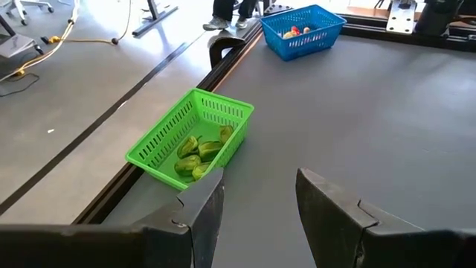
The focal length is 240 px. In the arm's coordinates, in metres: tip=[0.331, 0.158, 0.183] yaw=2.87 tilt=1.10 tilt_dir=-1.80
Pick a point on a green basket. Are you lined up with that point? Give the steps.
Green basket: at (204, 111)
Where the gripper would land if lowered straight down: below the picture
Offset right in the picture: about -0.086 m
Offset up in the picture: about 0.243 m
Picture right, in the arm's axes = (cos(yaw), sin(yaw)) = (cos(2.87), sin(2.87)) = (-0.963, 0.268)
Picture up, in the arm's axes = (-sin(yaw), cos(yaw)) = (-0.268, -0.963)
Move = offset right * picture right + offset up * picture up = -0.086 * (-0.963, 0.268) + 0.243 * (-0.268, -0.963) = (0.018, -0.257) m
Goal = tip + move = (0.331, 0.158) + (0.018, -0.257) = (0.349, -0.099) m
Length of the move = sqrt(0.018^2 + (-0.257)^2) = 0.258 m
Lined up (within 0.02 m)? 0.258 >= 0.02, so no
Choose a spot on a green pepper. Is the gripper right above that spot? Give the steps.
Green pepper: at (184, 167)
Where the gripper would land if lowered straight down: below the picture
Offset right in the picture: about -0.106 m
Offset up in the picture: about 0.137 m
Picture right, in the arm's axes = (cos(yaw), sin(yaw)) = (cos(2.87), sin(2.87)) = (-0.963, 0.268)
Picture up, in the arm's axes = (-sin(yaw), cos(yaw)) = (-0.268, -0.963)
Move = offset right * picture right + offset up * picture up = -0.106 * (-0.963, 0.268) + 0.137 * (-0.268, -0.963) = (0.065, -0.160) m
Goal = tip + move = (0.331, 0.158) + (0.065, -0.160) = (0.396, -0.002) m
Length of the move = sqrt(0.065^2 + (-0.160)^2) = 0.173 m
Lined up (within 0.02 m)? 0.173 >= 0.02, so no
